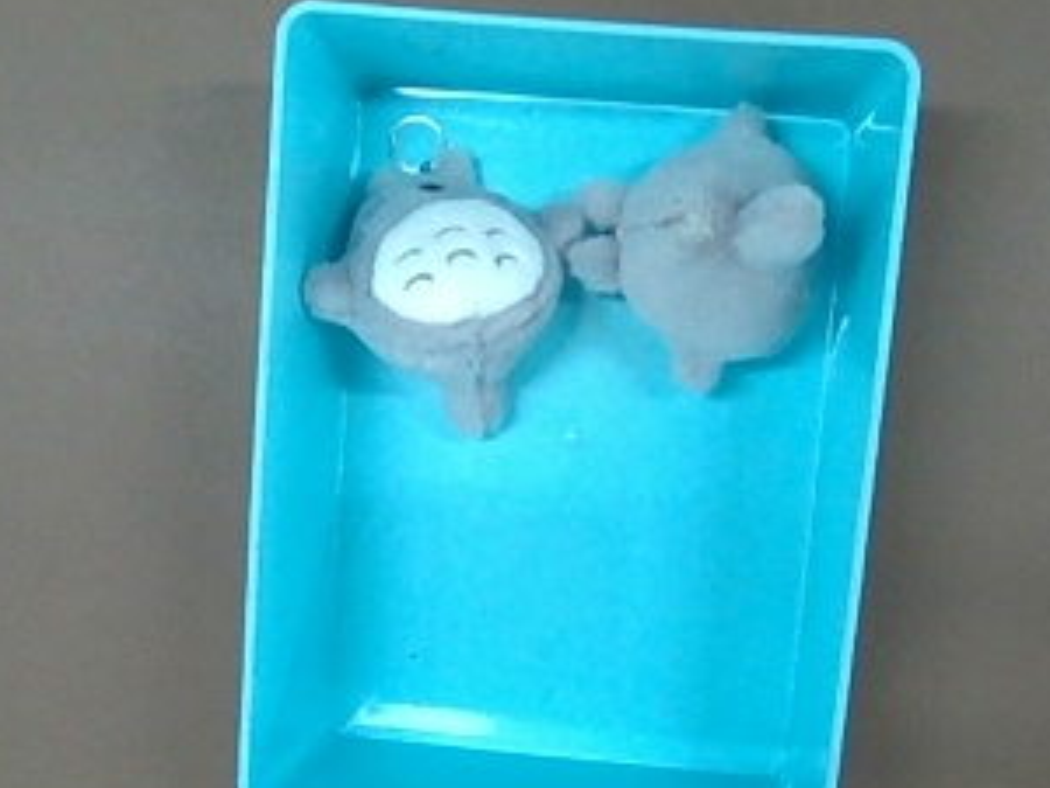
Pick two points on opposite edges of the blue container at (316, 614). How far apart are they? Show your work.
Physical size ~ 24.5 cm
Edges: (257, 415), (875, 458)
Size in pixels = sqrt((875 - 257)**2 + (458 - 415)**2) = 619 px
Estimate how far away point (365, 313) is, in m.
0.56
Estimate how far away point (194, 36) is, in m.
0.61
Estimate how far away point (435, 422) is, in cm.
62.9
